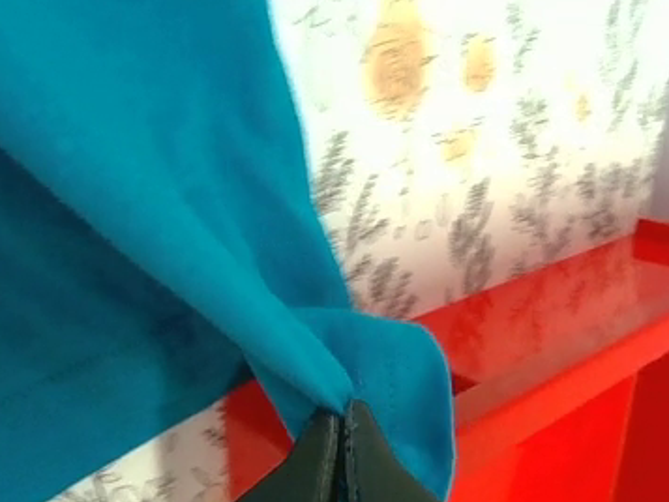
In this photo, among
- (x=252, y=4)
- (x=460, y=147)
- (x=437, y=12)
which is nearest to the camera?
(x=252, y=4)

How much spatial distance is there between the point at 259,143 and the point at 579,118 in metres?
0.163

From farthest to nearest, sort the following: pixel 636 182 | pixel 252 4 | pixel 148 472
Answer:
pixel 636 182 > pixel 148 472 > pixel 252 4

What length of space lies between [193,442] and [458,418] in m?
0.084

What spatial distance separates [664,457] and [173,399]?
1.003 ft

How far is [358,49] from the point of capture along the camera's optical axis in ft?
0.699

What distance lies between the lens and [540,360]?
19.1 centimetres

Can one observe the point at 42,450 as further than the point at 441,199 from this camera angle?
No

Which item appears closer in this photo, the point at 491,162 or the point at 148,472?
the point at 148,472

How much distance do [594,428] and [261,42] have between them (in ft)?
0.935

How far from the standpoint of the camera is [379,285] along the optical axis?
0.800 feet

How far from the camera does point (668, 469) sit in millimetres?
388

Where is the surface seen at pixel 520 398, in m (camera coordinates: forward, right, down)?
(0.172, 0.044, 0.035)

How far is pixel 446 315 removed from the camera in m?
0.262

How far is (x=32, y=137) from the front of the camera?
0.147 metres

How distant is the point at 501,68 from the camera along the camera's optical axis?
10.13 inches

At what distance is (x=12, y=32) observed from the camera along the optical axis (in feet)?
0.466

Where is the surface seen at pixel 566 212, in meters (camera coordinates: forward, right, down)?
(0.311, 0.098, -0.016)

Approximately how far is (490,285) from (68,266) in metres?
0.170

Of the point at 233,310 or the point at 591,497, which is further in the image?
the point at 591,497

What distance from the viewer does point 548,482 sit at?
1.167ft

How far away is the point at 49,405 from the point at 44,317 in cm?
2.2

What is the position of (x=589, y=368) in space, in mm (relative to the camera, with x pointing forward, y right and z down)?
(189, 67, 31)
